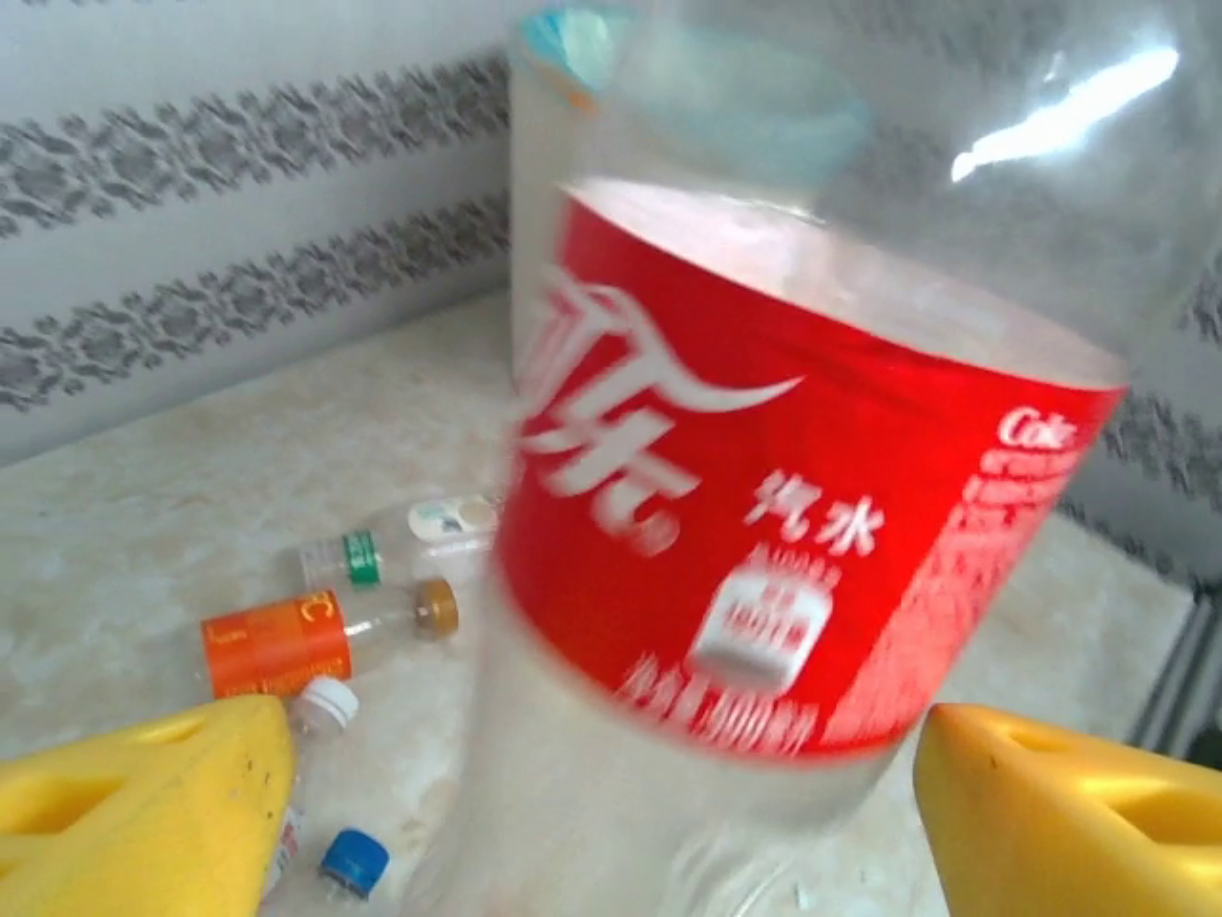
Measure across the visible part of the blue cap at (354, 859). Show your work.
Actual size ≈ 3.0 cm
Opposite edges: (330, 844), (380, 876)
Apparent size = √((380 - 330)² + (876 - 844)²) = 59 px
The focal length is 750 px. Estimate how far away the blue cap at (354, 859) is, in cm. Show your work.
Distance from the camera = focal length · actual size / apparent size = 750 · 3.0 / 59 = 38.1 cm
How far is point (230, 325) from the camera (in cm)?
65.3
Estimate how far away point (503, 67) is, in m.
0.712
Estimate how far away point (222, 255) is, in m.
0.615
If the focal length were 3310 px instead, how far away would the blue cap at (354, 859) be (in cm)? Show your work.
Distance from the camera = focal length · actual size / apparent size = 3310 · 3.0 / 59 = 168.3 cm
